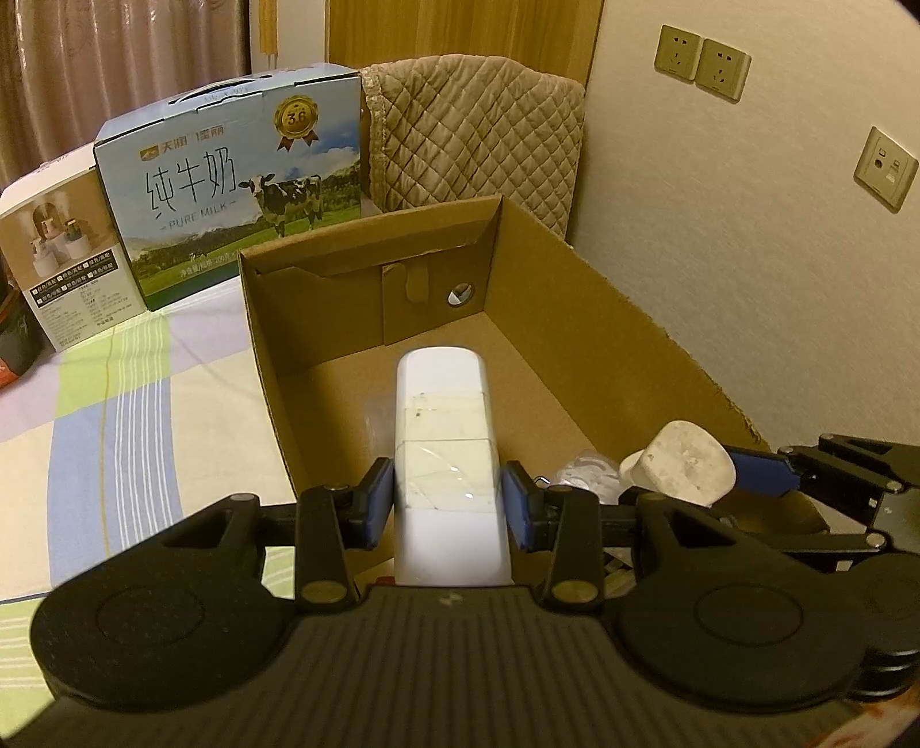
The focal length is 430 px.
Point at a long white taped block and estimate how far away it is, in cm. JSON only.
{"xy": [452, 536], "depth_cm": 13.0}
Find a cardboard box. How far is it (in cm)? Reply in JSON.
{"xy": [209, 172], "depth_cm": 33.3}
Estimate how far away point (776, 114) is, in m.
0.40
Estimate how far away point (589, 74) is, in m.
0.65
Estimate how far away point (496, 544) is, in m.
0.13
